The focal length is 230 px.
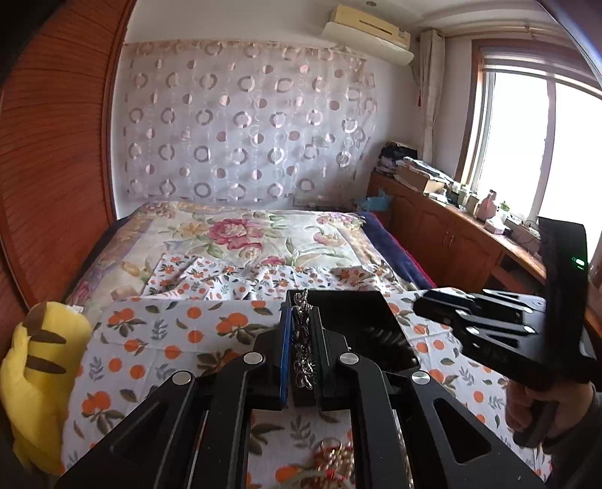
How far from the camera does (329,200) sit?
2.176 meters

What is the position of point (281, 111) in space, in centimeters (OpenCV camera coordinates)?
(-15.8, -120.7, 166.8)

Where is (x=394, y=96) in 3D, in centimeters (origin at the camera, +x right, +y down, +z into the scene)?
(92.4, -158.0, 175.6)

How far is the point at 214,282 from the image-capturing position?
0.654 metres

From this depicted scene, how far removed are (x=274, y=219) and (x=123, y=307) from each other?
3.386 feet

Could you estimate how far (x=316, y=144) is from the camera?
1887 millimetres

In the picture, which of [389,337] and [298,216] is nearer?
[389,337]

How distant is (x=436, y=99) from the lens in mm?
1502

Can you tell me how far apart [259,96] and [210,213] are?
1.130 m

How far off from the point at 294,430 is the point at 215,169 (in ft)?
6.541

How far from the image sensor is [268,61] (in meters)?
1.394

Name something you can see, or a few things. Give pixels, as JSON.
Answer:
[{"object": "yellow plush toy", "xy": [34, 372]}, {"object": "silver chain", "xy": [303, 339]}]

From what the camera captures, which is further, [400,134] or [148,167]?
[400,134]

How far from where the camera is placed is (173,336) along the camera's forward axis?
24.8 centimetres

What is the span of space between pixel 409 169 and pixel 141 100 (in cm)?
233.3

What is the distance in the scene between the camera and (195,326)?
0.270 m

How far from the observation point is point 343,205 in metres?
2.214

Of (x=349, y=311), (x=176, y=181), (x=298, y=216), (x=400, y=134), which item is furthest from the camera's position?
(x=400, y=134)
